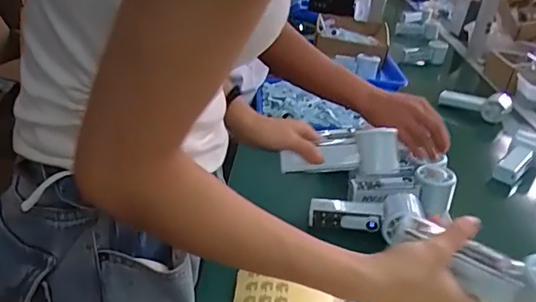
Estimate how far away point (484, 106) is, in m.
1.101
